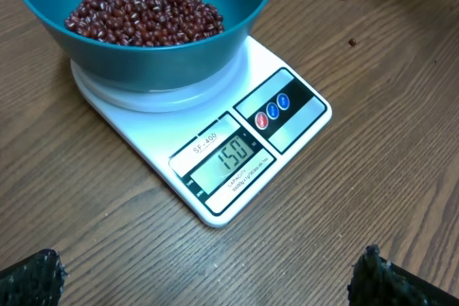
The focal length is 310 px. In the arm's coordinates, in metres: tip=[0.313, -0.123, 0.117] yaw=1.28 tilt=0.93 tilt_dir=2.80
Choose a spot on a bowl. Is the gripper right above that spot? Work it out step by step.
Bowl: at (155, 63)
Spot straight below the gripper: (198, 294)
Offset right in the picture ≈ -0.031 m
Offset up in the picture ≈ 0.117 m
Picture right, in the arm's axes = (cos(yaw), sin(yaw)) = (cos(1.28), sin(1.28)) = (0.287, 0.958)
Picture up, in the arm's axes = (-sin(yaw), cos(yaw)) = (-0.958, 0.287)
Move = offset right × picture right + offset up × picture up = -0.031 × (0.287, 0.958) + 0.117 × (-0.958, 0.287) = (-0.121, 0.004) m
Target = tip + move = (0.313, -0.123) + (-0.121, 0.004) = (0.192, -0.119) m
Distance to move = √((-0.121)² + 0.004²) = 0.121 m
Lined up (within 0.02 m)? 0.121 ≥ 0.02, so no
